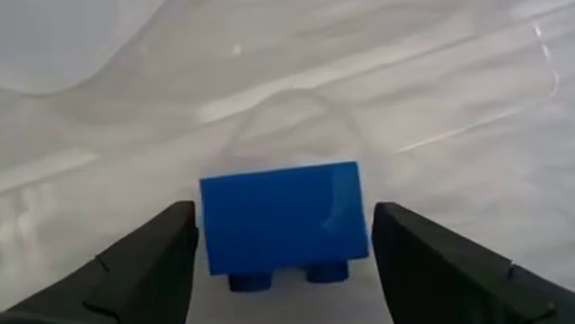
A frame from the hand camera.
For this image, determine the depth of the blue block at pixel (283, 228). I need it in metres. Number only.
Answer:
0.103
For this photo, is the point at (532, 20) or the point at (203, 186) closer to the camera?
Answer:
point at (203, 186)
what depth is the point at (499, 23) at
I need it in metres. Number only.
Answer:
0.131
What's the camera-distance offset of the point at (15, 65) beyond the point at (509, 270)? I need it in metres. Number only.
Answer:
0.038
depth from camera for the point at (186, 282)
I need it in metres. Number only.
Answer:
0.095
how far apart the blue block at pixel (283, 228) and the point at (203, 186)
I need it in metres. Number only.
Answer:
0.020
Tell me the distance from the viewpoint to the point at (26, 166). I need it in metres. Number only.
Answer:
0.113
